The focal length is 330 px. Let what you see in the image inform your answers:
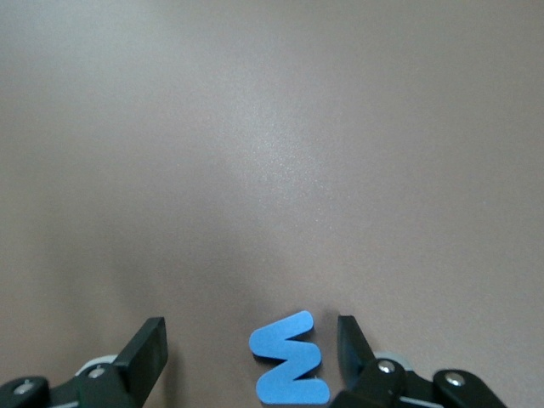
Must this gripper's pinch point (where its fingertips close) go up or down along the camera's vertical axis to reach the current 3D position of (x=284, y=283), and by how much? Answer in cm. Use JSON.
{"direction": "up", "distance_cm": 1.9}

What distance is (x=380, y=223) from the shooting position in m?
0.18

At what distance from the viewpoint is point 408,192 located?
184mm

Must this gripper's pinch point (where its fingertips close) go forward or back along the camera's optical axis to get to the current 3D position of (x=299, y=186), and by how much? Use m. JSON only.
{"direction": "forward", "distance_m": 0.028}

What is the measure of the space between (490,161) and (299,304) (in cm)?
13.6

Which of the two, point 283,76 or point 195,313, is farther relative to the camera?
point 283,76

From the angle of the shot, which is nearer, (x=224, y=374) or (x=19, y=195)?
(x=224, y=374)

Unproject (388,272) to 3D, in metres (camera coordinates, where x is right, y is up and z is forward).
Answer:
(0.058, -0.034, 0.168)

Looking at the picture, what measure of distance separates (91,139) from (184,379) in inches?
6.49

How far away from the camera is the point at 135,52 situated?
9.92 inches

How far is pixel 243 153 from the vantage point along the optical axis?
0.20 m

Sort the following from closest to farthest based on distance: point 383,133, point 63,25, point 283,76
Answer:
point 383,133 → point 283,76 → point 63,25

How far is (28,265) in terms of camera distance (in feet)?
0.62

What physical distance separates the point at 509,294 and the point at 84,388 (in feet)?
0.60

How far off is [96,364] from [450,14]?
0.968ft

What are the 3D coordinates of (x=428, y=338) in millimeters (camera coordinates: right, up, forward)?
(73, -63, 154)

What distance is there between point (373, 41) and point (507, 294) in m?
0.18

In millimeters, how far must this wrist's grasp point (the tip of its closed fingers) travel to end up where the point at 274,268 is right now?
31

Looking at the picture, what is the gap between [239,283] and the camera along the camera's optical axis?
17.2cm

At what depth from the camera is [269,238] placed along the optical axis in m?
0.18

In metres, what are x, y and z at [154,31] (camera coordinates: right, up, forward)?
(-0.095, 0.139, 0.260)

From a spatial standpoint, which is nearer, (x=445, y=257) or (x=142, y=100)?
(x=445, y=257)

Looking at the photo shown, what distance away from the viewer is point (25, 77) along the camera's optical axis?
0.25 m

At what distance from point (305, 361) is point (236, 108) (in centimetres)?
15.8

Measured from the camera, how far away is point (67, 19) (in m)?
0.28

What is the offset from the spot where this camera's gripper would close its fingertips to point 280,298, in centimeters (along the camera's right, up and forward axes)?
(1.4, 1.2, 0.3)

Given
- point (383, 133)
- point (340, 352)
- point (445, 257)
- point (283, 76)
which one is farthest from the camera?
point (283, 76)
